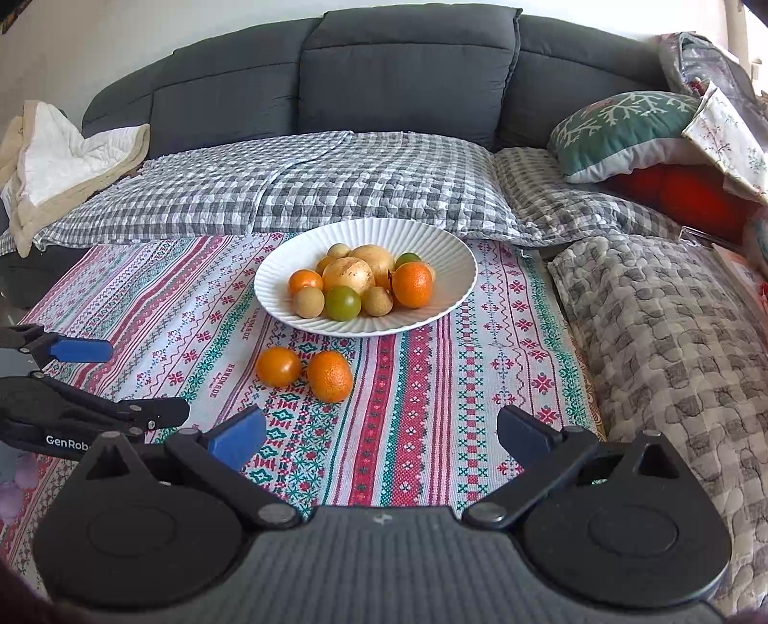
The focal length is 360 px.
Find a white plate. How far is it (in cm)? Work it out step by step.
Pixel: (451, 268)
Opposite edges: (253, 291), (477, 265)
Apparent size = sqrt((477 - 253)^2 + (291 - 265)^2) = 226 px
Physical size: about 20.8 cm
Distance from the camera = focal length * physical size / apparent size = 360 * 20.8 / 226 = 33.1 cm
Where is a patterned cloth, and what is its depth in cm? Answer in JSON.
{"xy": [413, 413], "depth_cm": 25.0}
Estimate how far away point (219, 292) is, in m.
0.38
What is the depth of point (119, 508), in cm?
4.7
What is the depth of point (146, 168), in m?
0.87
